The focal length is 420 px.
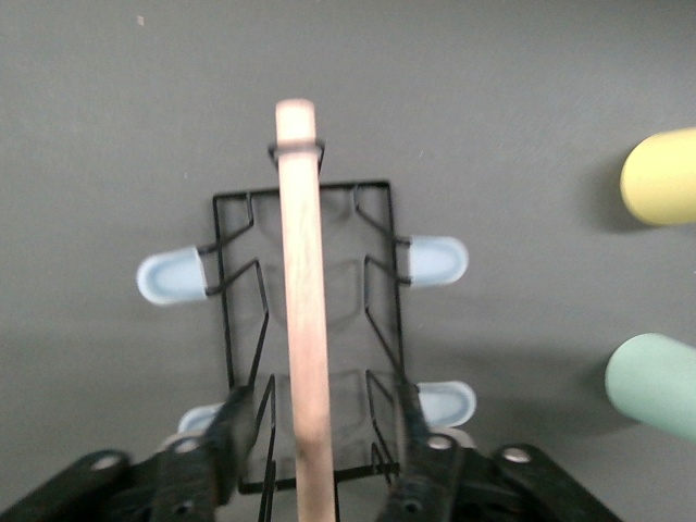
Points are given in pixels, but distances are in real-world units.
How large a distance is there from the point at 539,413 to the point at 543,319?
0.080 metres

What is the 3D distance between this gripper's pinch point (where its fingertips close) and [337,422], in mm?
181

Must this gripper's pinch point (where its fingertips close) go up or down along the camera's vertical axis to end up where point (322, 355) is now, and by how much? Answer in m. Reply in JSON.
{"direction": "up", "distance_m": 0.028}

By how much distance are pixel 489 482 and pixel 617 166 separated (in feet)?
1.084

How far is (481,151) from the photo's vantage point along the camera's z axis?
332mm

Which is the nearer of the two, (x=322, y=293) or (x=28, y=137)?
(x=322, y=293)

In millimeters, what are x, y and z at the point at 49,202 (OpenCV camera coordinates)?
(-219, -46, 303)

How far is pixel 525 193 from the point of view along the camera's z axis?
338mm

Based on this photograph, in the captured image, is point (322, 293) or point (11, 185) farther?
point (11, 185)

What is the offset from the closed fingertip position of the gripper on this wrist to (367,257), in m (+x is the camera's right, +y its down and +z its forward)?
(0.022, -0.069, 0.162)

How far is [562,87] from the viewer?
1.102 feet

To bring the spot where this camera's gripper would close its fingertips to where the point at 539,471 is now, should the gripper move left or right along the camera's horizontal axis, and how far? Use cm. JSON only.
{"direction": "right", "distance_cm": 5.6}

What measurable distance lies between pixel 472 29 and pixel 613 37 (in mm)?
118

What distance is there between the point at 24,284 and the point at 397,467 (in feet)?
1.025

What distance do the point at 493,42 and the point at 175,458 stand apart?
351 millimetres

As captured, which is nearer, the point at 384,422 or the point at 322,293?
the point at 322,293

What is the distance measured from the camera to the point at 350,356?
1.088ft

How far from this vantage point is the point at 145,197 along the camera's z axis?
310 millimetres

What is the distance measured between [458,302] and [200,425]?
22.2cm

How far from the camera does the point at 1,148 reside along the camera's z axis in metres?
0.297

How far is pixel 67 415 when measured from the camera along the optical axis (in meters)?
0.313

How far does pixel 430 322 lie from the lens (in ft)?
1.104

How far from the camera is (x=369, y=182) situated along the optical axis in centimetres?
32.4

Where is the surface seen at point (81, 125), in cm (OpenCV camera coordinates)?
(-19.5, -10.1, 30.2)

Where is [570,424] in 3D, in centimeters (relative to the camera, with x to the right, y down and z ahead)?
(18.5, 13.4, 35.3)
